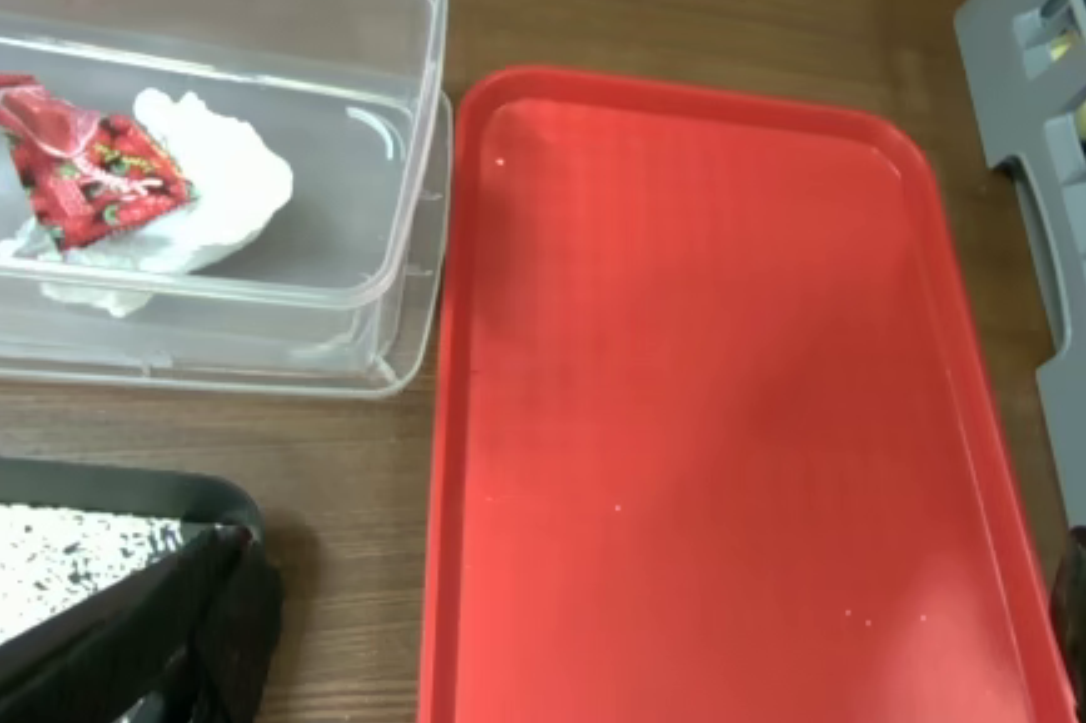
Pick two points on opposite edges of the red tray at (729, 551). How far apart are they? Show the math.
Actual size ~ 29.5 cm
Opposite edges: (441, 400), (989, 400)
Size in pixels = 989 - 441 = 548 px
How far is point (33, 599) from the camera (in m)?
0.301
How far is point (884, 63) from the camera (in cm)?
59.1
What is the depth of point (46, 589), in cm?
30.3
